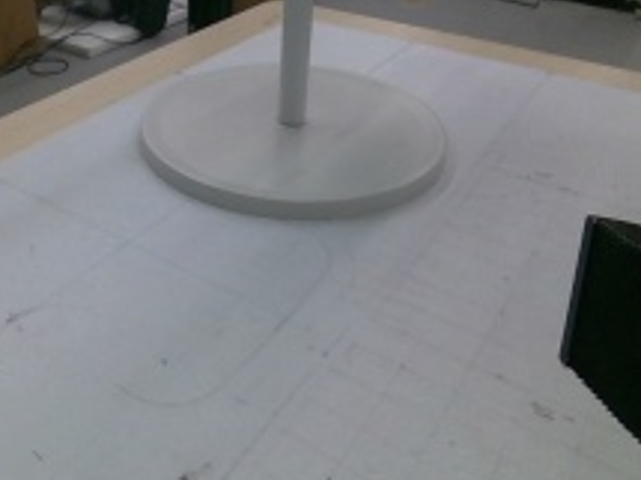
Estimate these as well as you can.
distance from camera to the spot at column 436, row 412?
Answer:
Approximately 28.0 cm.
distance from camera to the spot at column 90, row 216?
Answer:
Approximately 36.4 cm.
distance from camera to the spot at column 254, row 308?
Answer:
Approximately 31.8 cm.
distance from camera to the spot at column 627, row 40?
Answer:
Approximately 314.7 cm.
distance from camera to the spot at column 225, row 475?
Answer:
Approximately 24.2 cm.
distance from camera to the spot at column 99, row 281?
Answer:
Approximately 32.0 cm.
